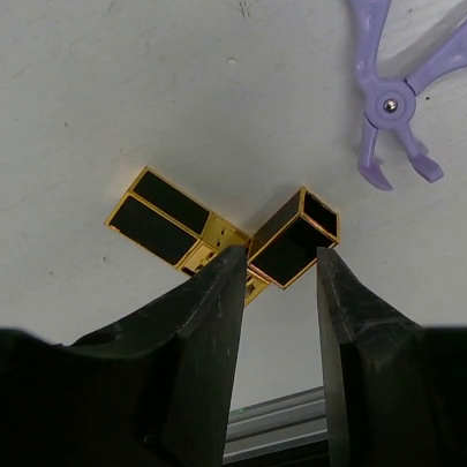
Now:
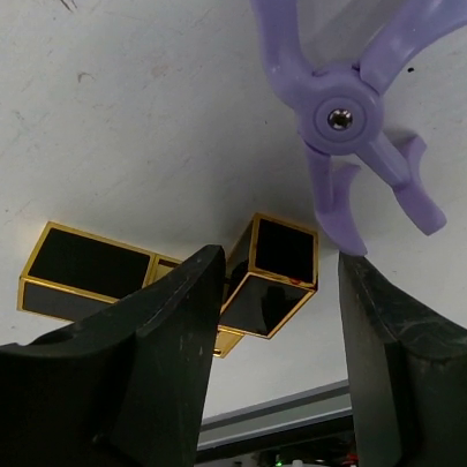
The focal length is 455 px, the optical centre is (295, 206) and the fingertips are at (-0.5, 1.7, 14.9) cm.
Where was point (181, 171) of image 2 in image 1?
[264, 141]
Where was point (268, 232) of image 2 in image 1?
[309, 199]
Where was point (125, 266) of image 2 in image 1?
[192, 214]
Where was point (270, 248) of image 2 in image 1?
[310, 208]
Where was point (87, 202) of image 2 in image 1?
[184, 154]
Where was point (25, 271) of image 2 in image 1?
[119, 204]
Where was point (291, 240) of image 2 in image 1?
[321, 210]
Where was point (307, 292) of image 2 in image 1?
[331, 243]
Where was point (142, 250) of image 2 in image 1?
[205, 207]
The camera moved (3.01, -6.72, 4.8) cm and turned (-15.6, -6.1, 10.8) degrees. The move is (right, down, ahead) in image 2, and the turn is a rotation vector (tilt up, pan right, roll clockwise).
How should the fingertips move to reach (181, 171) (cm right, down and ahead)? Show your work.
Same point in image 1: (264, 141)
Lens distortion: small
Corrected for the turn = (264, 141) rotated by (15.6, 6.1, -10.8) degrees = (287, 10)
Disparity in y = 10 - 171 = -161 px
Pixels from centre = 10 - 206 = -196 px
Depth = (focal length * move down - pixels from centre * move ahead) / disparity = (455 * (-6.72) - (-196) * 4.8) / (-161) = (-3057.6 - (-940.8)) / (-161) = -2116.8 / (-161) = 13.1 cm
Right of the camera = (x - centre x) * depth / focal length = (181 - 295) * 13.1 / 455 = -3.3 cm
Down from the camera = (y - centre y) * depth / focal length = (171 - 206) * 13.1 / 455 = -1.0 cm
From the fingertips = (right, down, depth) - fingertips = (-3.3, -1.0, 13.1) - (-0.5, 1.7, 14.9) = (-2.8, -2.7, -1.8) cm
If I closed now, would that point be between the fingertips? no
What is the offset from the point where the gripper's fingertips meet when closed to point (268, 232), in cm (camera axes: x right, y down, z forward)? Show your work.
Same point in image 1: (309, 199)
Lens distortion: small
Corrected for the turn = (309, 199) rotated by (15.6, 6.1, -10.8) degrees = (346, 64)
Disparity in y = 64 - 232 = -168 px
Pixels from centre = 64 - 206 = -142 px
Depth = (focal length * move down - pixels from centre * move ahead) / disparity = (455 * (-6.72) - (-142) * 4.8) / (-168) = (-3057.6 - (-681.6)) / (-168) = -2376 / (-168) = 14.1 cm
Right of the camera = (x - centre x) * depth / focal length = (268 - 295) * 14.1 / 455 = -0.8 cm
Down from the camera = (y - centre y) * depth / focal length = (232 - 206) * 14.1 / 455 = 0.8 cm
From the fingertips = (right, down, depth) - fingertips = (-0.8, 0.8, 14.1) - (-0.5, 1.7, 14.9) = (-0.3, -0.9, -0.8) cm
If I closed now, would that point be between the fingertips? maybe
